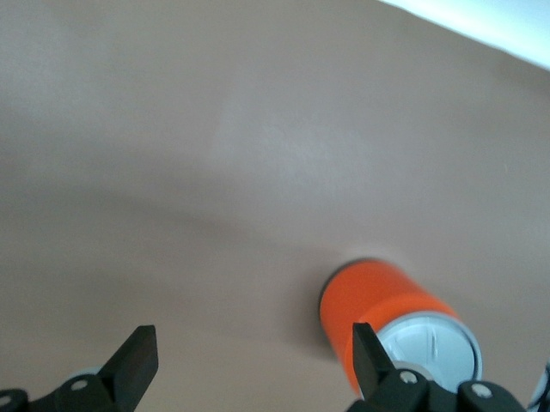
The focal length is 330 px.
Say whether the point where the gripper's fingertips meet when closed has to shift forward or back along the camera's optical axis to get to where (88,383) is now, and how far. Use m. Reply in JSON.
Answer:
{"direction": "back", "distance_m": 0.059}

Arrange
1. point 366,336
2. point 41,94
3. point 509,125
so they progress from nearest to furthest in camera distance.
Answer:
1. point 366,336
2. point 41,94
3. point 509,125

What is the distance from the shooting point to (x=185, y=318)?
602mm

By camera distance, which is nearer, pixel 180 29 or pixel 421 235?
pixel 180 29

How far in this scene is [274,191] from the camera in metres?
0.58

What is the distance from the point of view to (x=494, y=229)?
616 millimetres

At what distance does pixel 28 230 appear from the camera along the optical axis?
562 mm

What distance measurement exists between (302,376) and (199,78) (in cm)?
57.2

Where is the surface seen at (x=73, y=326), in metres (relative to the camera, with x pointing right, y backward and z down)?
(-0.365, -0.590, 0.214)

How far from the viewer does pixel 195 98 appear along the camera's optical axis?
1.803 ft

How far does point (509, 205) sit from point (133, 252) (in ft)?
2.25

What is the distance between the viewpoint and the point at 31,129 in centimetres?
53.9

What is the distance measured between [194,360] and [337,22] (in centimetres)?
64.6

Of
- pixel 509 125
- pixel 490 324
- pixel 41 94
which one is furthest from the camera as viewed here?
pixel 490 324

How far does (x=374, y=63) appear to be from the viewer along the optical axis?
560 millimetres

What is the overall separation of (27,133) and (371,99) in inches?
22.69

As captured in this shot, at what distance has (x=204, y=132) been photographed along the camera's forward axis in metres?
0.56

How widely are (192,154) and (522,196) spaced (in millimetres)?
604

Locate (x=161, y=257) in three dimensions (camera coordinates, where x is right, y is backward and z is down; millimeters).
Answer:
(-204, -583, 89)

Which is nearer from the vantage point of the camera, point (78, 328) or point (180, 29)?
point (180, 29)

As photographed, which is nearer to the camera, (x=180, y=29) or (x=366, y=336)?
(x=366, y=336)

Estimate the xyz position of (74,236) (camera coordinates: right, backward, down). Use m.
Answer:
(-0.349, -0.568, 0.050)

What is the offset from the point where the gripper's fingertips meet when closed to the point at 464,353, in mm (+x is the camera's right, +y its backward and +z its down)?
(253, -262, 129)

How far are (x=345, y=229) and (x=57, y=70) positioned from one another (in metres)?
0.55

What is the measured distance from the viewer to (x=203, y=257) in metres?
0.59

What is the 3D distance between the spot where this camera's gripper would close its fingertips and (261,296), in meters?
0.45

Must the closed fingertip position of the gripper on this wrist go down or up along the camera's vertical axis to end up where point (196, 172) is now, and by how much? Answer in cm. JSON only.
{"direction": "up", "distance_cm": 11.8}
